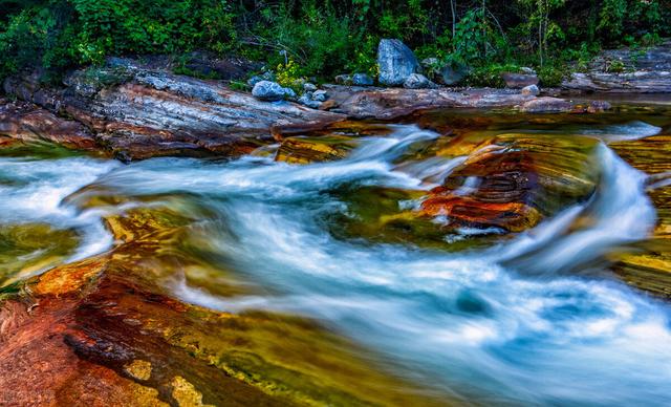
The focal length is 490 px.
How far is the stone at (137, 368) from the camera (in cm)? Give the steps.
Edges: (124, 370), (151, 370)
Actual size ≈ 11.4 cm
Apparent size = 151 - 124 = 27 px
Distance = focal length · actual size / apparent size = 490 · 11.4 / 27 = 206.9 cm
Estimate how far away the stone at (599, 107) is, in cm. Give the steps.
Edges: (587, 107), (611, 107)
Actual size ≈ 37.2 cm
Apparent size = 611 - 587 = 24 px
Distance = focal length · actual size / apparent size = 490 · 37.2 / 24 = 759.5 cm
